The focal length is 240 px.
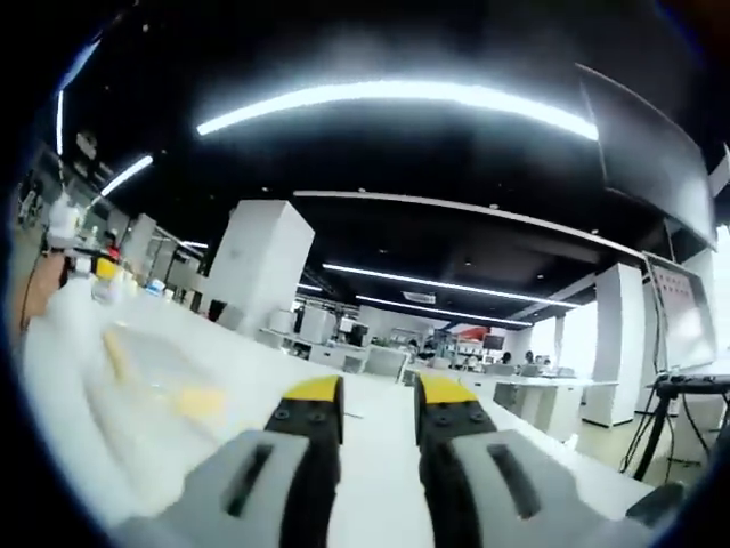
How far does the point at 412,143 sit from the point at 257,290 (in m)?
2.63

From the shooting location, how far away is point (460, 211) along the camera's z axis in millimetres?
2990

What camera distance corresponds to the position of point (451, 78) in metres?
1.32

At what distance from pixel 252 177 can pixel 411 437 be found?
152.14 inches

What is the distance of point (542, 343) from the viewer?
14.424ft

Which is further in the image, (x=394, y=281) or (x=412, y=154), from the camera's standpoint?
(x=394, y=281)

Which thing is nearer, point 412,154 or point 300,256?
point 412,154

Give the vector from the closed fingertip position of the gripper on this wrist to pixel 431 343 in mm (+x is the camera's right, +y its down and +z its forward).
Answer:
(1067, 1329, 4478)

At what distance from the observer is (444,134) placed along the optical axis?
6.637ft

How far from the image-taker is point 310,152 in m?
2.60

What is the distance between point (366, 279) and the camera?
5144 millimetres

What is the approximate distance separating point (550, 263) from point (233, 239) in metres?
5.30

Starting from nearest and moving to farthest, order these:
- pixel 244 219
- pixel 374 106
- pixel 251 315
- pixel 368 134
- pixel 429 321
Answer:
pixel 374 106, pixel 368 134, pixel 251 315, pixel 244 219, pixel 429 321

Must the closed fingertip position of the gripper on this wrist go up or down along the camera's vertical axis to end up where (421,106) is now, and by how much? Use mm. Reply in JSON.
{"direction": "up", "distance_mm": 1588}

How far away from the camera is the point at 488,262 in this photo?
12.816 ft

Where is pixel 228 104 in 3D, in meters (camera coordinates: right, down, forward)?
(-1.688, -1.918, 1.801)

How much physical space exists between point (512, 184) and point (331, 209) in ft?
8.54

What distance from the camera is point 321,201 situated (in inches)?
135.50

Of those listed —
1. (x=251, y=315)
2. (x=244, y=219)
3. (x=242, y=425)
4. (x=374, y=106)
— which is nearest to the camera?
(x=242, y=425)

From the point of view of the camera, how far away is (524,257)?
3502mm

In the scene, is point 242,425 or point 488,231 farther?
point 488,231

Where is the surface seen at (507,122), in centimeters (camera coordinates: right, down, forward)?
(119.1, -139.8, 165.6)

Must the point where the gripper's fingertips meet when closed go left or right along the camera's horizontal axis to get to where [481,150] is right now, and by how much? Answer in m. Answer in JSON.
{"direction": "right", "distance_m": 1.054}

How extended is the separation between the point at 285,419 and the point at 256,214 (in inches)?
155.25

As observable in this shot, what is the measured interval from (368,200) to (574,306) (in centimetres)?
510.5

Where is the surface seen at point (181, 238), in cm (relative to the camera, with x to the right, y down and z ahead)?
(-446.9, -82.1, 407.5)

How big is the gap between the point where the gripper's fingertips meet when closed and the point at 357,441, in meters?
0.30
